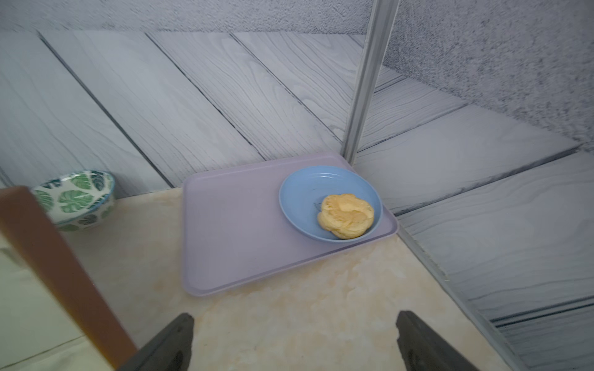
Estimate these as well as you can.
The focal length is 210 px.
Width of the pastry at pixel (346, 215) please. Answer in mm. Close to 85 mm.
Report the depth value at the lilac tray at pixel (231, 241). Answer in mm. Around 344 mm.
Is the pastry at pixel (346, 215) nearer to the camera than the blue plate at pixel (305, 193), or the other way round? The pastry, by the look of it.
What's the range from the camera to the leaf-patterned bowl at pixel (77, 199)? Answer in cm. 36 cm or so.
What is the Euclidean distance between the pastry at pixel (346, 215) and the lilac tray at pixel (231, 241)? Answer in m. Roughly 0.19 m.
